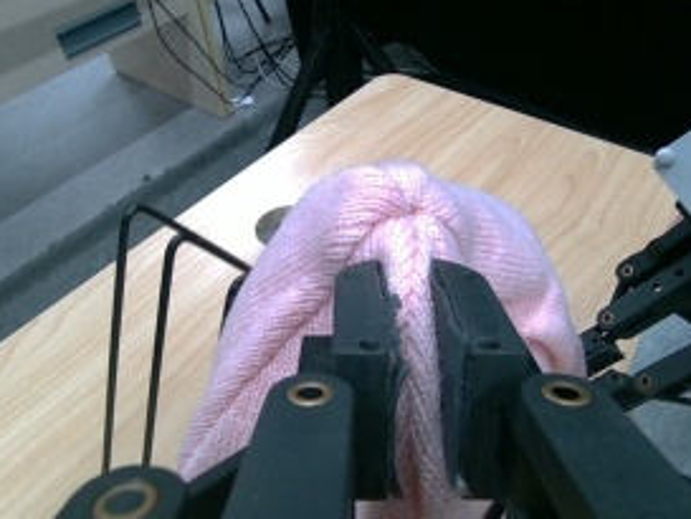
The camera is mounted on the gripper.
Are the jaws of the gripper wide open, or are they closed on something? The jaws are closed on a fold of pink knitted material.
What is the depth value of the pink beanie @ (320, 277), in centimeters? 12.2
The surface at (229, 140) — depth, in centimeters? 160.3
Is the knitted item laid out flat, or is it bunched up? The knitted item is bunched up, with visible folds.
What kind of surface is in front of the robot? A light wood-grain tabletop.
